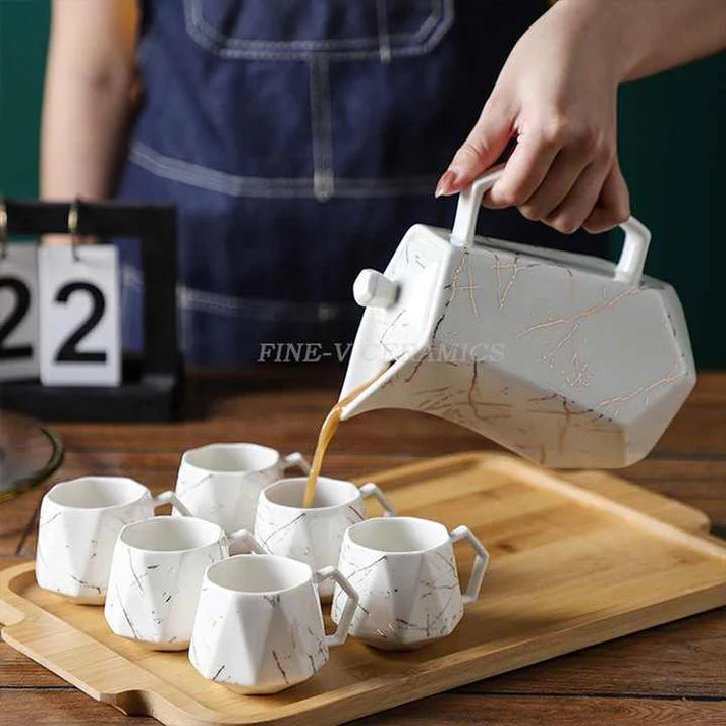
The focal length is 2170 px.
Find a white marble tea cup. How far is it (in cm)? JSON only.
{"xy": [265, 622], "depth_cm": 114.3}
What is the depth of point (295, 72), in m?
1.815
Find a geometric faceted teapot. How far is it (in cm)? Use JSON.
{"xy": [524, 341], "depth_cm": 127.1}
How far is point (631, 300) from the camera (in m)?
1.311
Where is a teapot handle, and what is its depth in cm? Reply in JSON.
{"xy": [488, 180], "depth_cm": 128.6}
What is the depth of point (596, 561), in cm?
136.9
